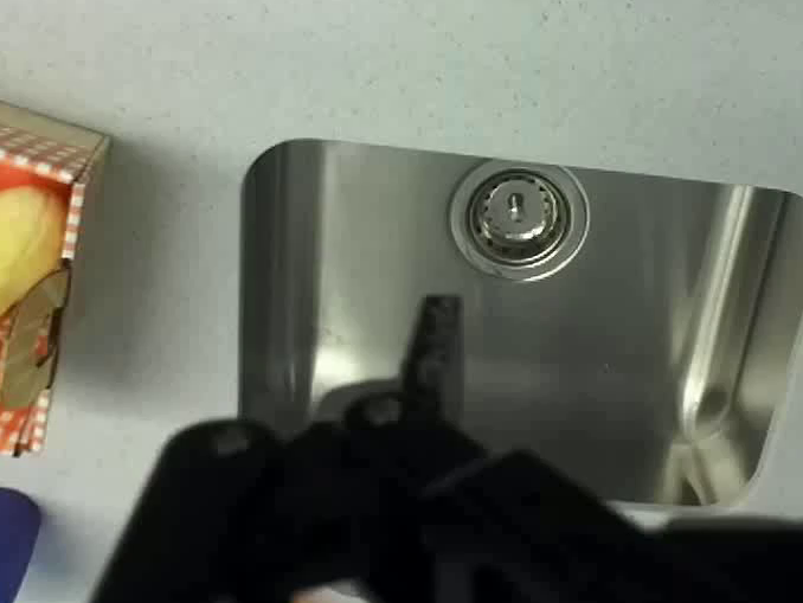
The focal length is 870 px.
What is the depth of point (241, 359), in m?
0.596
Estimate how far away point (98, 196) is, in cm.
54.1
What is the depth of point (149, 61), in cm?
50.9
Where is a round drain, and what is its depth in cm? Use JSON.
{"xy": [518, 216], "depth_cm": 74.7}
